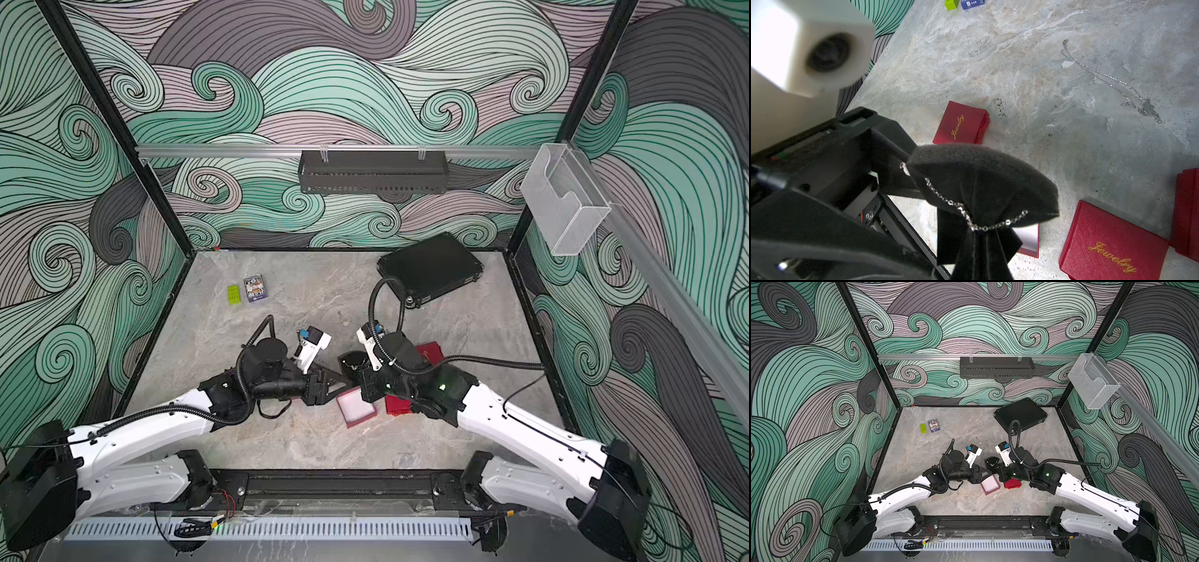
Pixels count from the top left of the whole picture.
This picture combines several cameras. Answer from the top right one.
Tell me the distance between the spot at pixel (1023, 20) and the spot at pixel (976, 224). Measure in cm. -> 39.8 cm.
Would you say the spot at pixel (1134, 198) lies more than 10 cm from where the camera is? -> Yes.
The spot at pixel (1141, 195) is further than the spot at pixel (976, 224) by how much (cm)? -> 11.8 cm.
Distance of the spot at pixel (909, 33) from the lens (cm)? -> 49.3 cm.
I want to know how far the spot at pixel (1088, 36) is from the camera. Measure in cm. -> 28.6 cm.
